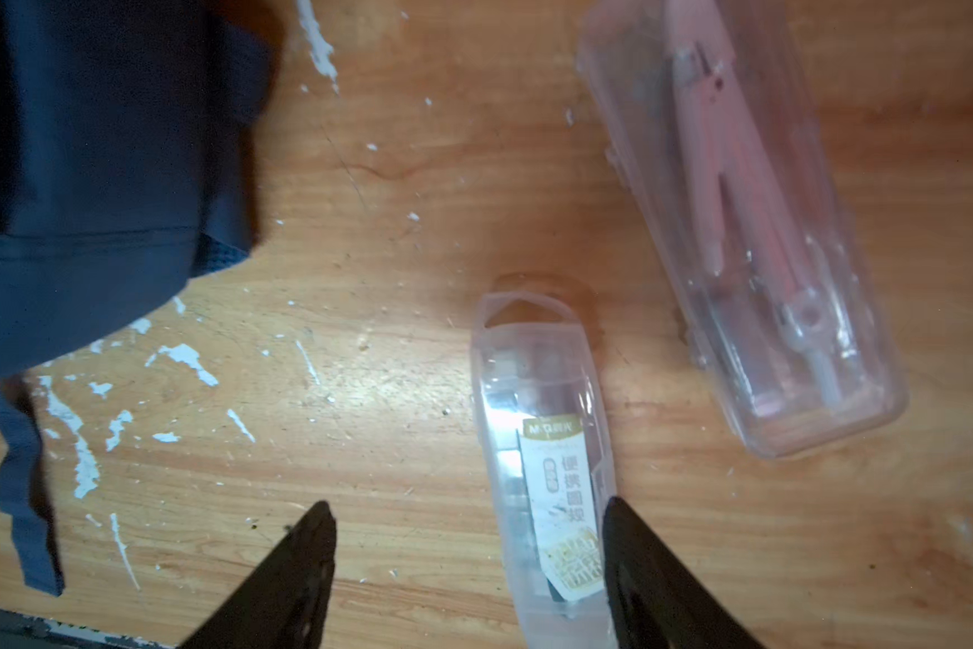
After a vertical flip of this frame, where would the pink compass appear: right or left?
right
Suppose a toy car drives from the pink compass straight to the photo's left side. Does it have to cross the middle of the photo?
yes
